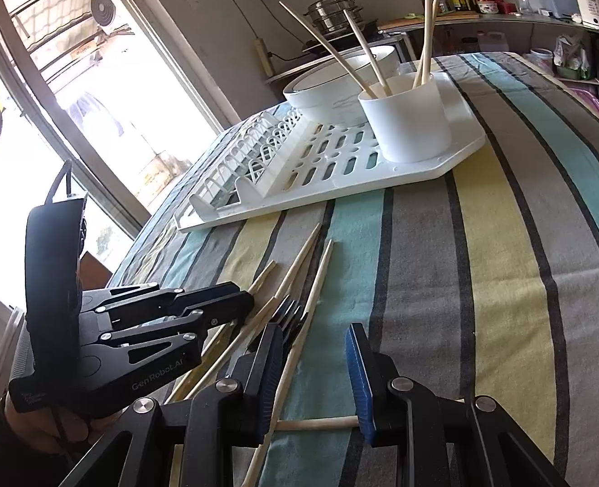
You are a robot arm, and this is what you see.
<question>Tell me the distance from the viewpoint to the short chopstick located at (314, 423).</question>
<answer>About 12.1 cm</answer>
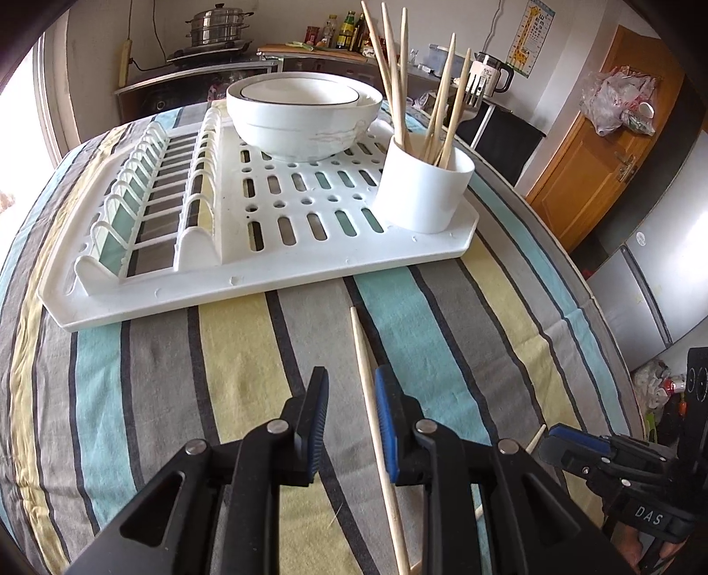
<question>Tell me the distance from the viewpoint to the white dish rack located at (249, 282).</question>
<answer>About 15.2 cm</answer>
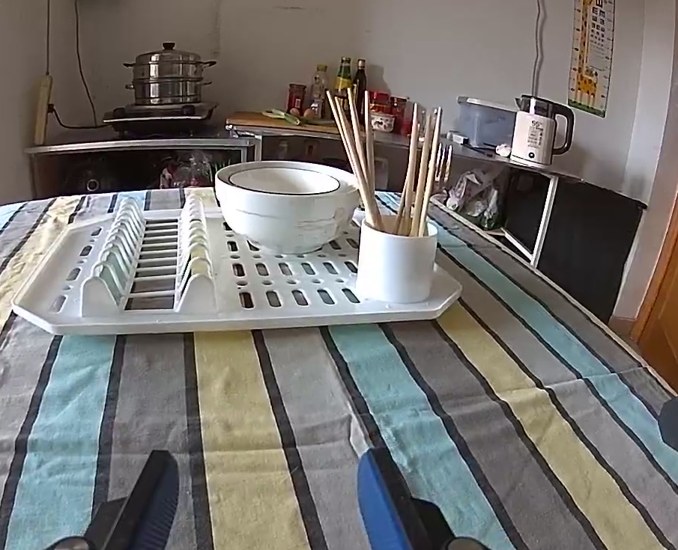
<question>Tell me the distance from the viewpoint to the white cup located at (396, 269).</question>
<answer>About 38.2 cm</answer>
